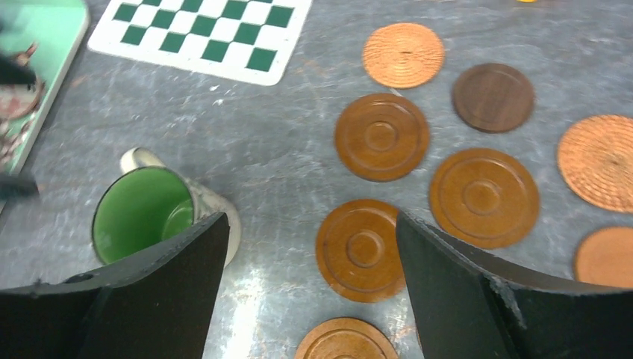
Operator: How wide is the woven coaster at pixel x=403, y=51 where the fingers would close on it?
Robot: 10.1 cm
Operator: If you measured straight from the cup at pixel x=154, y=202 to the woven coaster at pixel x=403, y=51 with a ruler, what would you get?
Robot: 34.8 cm
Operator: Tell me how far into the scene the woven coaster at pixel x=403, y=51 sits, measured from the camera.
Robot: 40.9 cm
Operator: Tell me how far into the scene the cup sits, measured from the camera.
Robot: 35.1 cm
